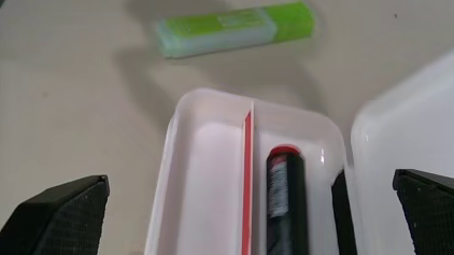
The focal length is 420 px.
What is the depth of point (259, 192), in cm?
19.7
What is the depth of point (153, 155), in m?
0.21
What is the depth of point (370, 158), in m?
0.21
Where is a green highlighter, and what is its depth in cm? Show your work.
Position in the image: (187, 36)
Edges: (233, 10), (238, 48)
Apparent size = √((238 − 233)² + (48 − 10)²) = 38 px
Real size ≈ 2.4 cm
Depth = focal length × real size ÷ apparent size = 420 × 2.4 ÷ 38 = 26.5 cm
